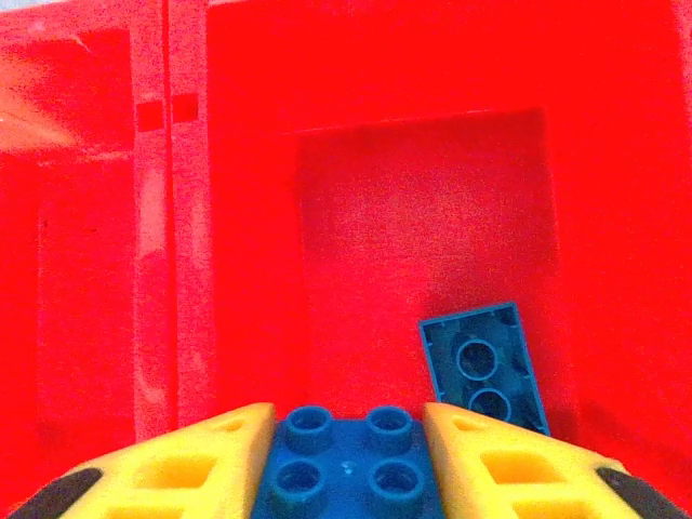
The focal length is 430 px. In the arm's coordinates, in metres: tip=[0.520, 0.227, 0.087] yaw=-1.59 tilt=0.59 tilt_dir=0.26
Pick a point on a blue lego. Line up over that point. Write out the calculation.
Blue lego: pixel (481, 372)
Spot straight below the gripper: (349, 424)
Error right in the image ~ 0.035 m
Error up in the image ~ 0.006 m
Image right, in the arm's axes = (cos(yaw), sin(yaw)) = (cos(-1.59), sin(-1.59)) = (-0.019, -1.000)
Image up, in the arm's axes = (-sin(yaw), cos(yaw)) = (1.000, -0.019)
Move = error right * image right + error up * image up = 0.035 * (-0.019, -1.000) + 0.006 * (1.000, -0.019) = (0.005, -0.035) m
Target = tip + move = (0.520, 0.227) + (0.005, -0.035) = (0.525, 0.192) m
Length of the move = sqrt(0.005**2 + (-0.035)**2) = 0.035 m
Lined up before moving (within 0.02 m)? 0.035 >= 0.02, so no
